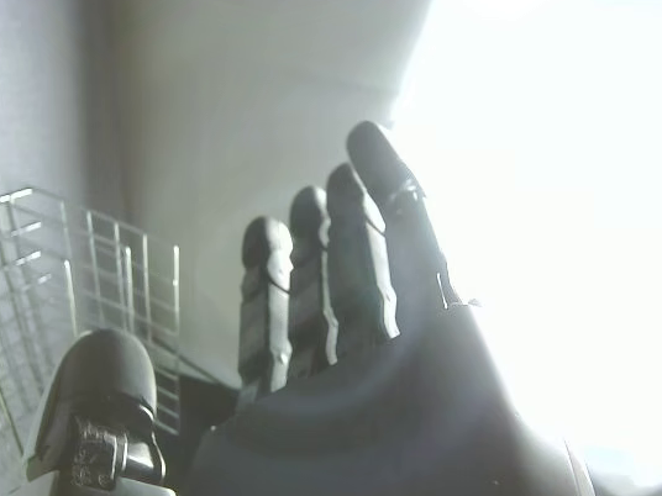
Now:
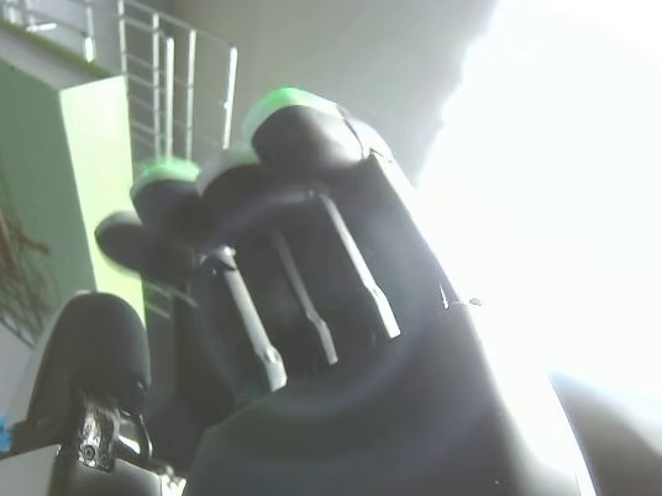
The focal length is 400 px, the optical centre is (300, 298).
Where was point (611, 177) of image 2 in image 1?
[503, 273]
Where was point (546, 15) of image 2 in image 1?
[421, 168]
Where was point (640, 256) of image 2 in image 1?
[546, 330]
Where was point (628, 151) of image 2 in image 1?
[510, 254]
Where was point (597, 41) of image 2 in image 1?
[463, 182]
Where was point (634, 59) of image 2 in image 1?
[494, 191]
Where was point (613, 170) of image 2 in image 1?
[503, 269]
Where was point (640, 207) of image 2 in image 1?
[534, 294]
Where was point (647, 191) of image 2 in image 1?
[535, 281]
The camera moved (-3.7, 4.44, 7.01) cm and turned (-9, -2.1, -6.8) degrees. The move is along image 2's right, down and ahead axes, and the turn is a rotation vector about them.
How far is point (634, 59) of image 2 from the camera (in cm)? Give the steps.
In image 1: (494, 191)
Lens distortion: too large to triangulate
Depth ≈ 30.9 cm
